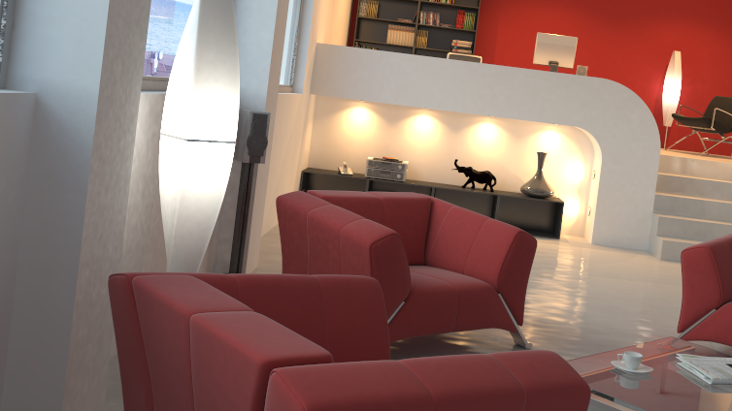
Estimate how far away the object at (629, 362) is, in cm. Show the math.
Edges: (611, 364), (653, 368)
Actual size ≈ 17.6 cm
Size in pixels = √((653 - 611)² + (368 - 364)²) = 42 px
Focal length ≈ 860 px
Distance from the camera = focal length · actual size / size in pixels = 860 · 17.6 / 42 = 360.4 cm
